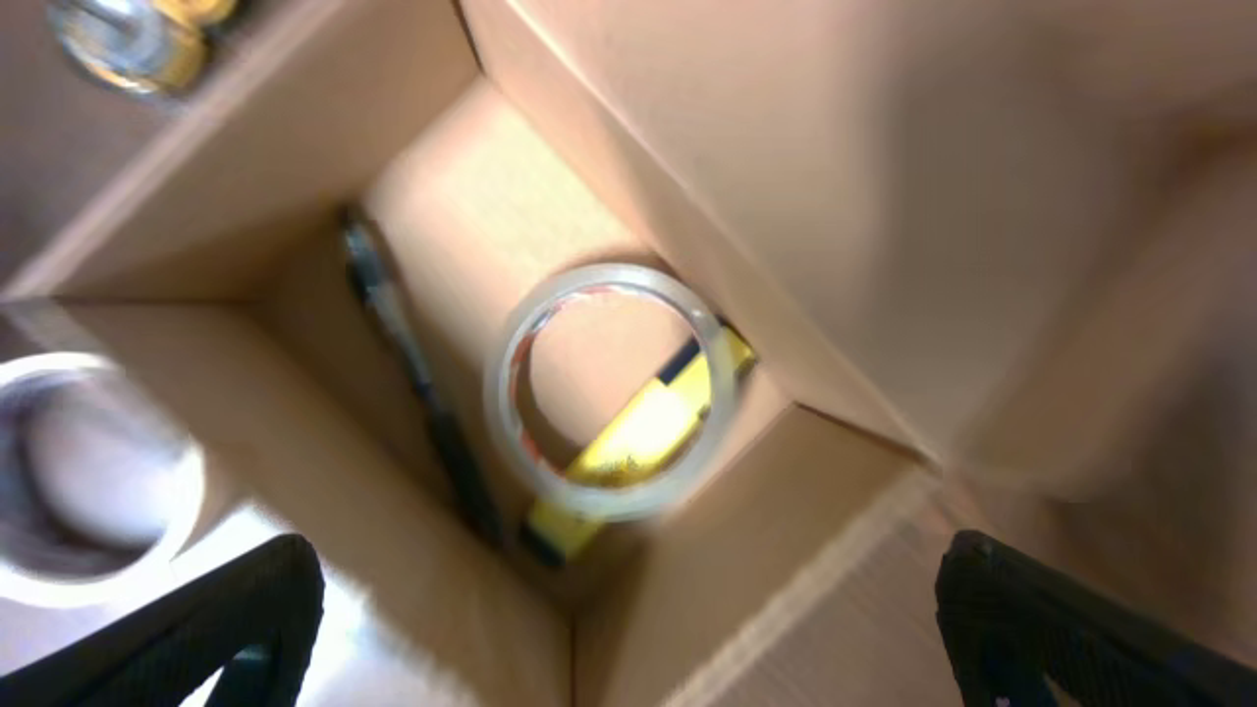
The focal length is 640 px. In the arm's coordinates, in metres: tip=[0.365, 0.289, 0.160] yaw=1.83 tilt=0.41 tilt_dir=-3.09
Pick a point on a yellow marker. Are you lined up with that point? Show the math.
Yellow marker: at (649, 433)
Going straight down, the gripper lands at: (589, 427)
Gap right in the picture ≈ 0.023 m
Gap up in the picture ≈ -0.001 m
Picture right, in the arm's axes = (cos(yaw), sin(yaw)) = (cos(1.83), sin(1.83)) = (-0.256, 0.967)
Picture up, in the arm's axes = (-sin(yaw), cos(yaw)) = (-0.967, -0.256)
Move = gap right * picture right + gap up * picture up = 0.023 * (-0.256, 0.967) + (-0.001) * (-0.967, -0.256) = (-0.005, 0.022) m
Goal = tip + move = (0.365, 0.289) + (-0.005, 0.022) = (0.360, 0.311) m
Length of the move = sqrt((-0.005)^2 + 0.022^2) = 0.023 m
Lined up (within 0.02 m)? 0.023 >= 0.02, so no
